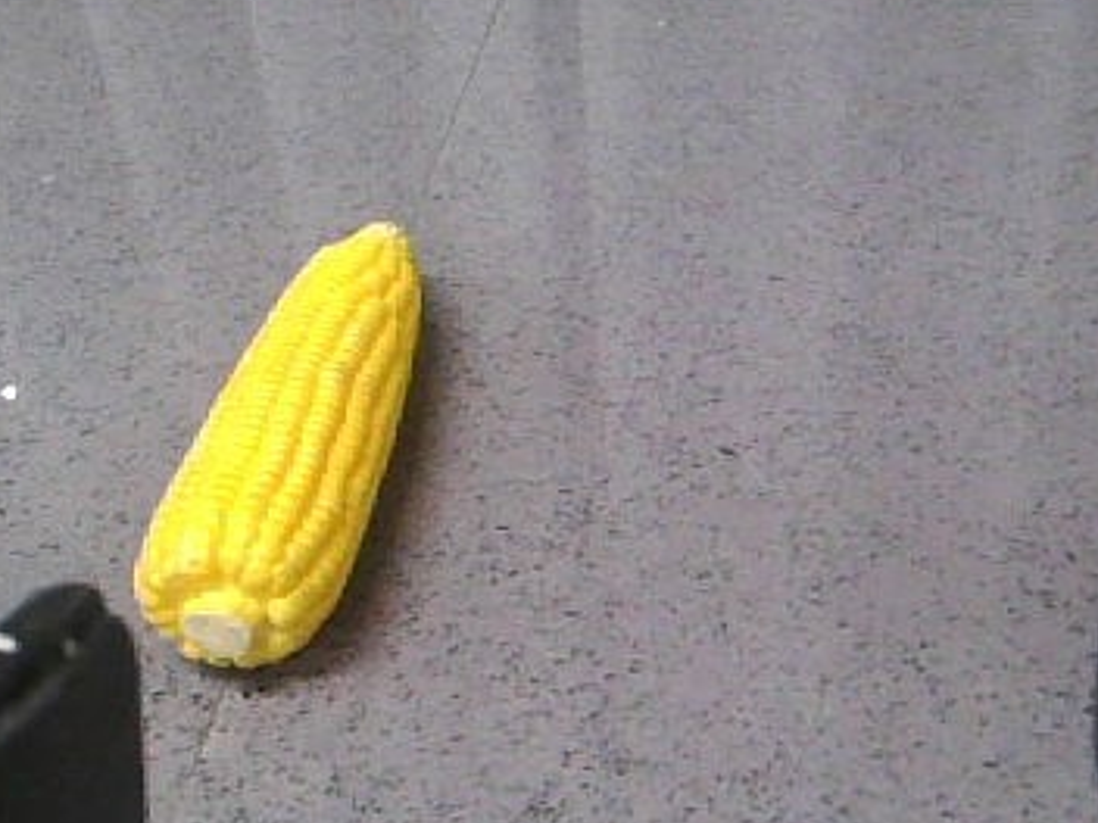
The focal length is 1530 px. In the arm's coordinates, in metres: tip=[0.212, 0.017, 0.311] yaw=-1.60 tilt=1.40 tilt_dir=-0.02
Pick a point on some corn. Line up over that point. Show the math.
Corn: pixel (257, 525)
Spot straight below the gripper: below the picture
Gap right in the picture ≈ -0.101 m
Gap up in the picture ≈ 0.203 m
Picture right, in the arm's axes = (cos(yaw), sin(yaw)) = (cos(-1.60), sin(-1.60)) = (-0.029, -1.000)
Picture up, in the arm's axes = (-sin(yaw), cos(yaw)) = (1.000, -0.029)
Move = gap right × picture right + gap up × picture up = -0.101 × (-0.029, -1.000) + 0.203 × (1.000, -0.029) = (0.206, 0.095) m
Target = tip + move = (0.212, 0.017) + (0.206, 0.095) = (0.418, 0.112) m
Distance to move = √(0.206² + 0.095²) = 0.227 m
Lined up before the move (within 0.02 m)? 0.227 ≥ 0.02, so no
